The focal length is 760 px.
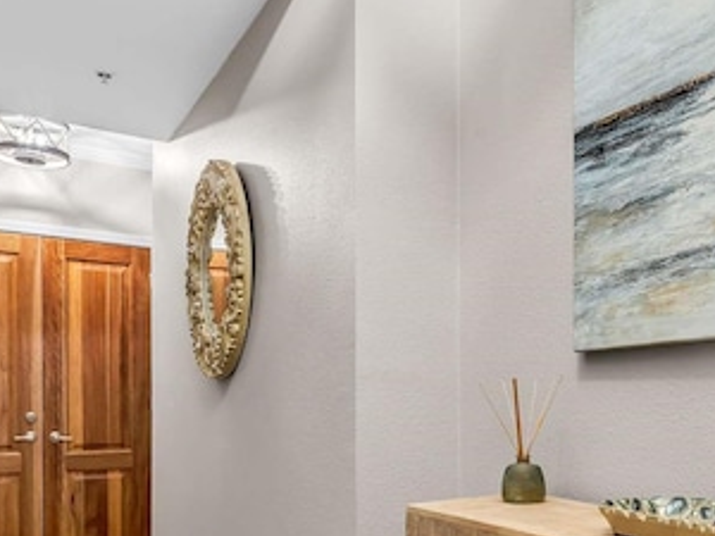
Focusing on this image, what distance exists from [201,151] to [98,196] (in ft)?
7.04

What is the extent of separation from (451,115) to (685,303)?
3.23 ft

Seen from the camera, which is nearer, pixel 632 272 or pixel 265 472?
pixel 632 272

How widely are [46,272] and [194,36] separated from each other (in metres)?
2.64

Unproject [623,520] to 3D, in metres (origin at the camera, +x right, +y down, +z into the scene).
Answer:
(0.40, 0.38, 1.06)

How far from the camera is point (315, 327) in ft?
7.07

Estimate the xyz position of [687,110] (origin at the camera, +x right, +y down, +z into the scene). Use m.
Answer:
(0.59, -0.28, 1.31)

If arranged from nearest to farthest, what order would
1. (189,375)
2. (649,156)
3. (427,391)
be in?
(649,156) → (427,391) → (189,375)

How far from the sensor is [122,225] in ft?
17.7

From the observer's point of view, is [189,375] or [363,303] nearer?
[363,303]

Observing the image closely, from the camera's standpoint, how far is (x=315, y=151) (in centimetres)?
224

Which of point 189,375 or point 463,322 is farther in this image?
point 189,375

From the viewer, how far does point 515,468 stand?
4.95 feet

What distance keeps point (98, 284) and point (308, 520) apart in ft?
11.5

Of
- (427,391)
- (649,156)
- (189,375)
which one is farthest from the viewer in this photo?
(189,375)

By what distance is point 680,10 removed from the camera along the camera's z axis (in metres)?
1.35

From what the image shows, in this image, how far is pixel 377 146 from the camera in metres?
1.99

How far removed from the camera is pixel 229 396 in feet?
9.45

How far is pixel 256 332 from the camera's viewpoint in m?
2.64

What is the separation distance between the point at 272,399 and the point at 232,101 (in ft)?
4.00

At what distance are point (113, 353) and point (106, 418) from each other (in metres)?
0.41

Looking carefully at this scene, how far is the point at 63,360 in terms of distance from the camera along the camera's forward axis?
511cm

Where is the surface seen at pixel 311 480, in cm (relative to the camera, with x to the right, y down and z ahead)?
(-12, 59, 213)
